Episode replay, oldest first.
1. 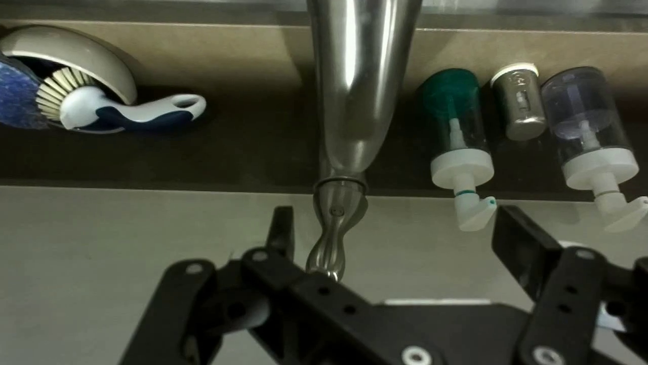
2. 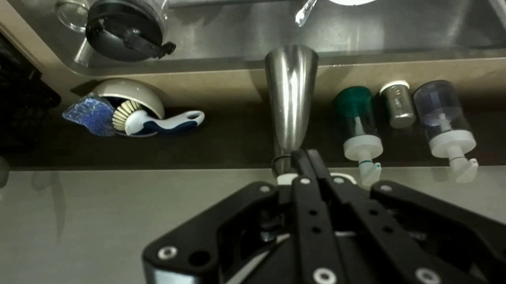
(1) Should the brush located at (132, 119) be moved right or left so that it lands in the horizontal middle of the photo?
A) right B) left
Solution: A
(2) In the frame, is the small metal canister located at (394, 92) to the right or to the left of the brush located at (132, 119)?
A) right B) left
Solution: A
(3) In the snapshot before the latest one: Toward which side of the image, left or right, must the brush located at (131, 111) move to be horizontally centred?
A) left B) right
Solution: B
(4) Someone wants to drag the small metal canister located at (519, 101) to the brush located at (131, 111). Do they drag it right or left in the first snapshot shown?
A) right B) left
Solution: B
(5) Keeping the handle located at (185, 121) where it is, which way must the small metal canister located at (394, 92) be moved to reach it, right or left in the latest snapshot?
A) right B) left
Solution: B
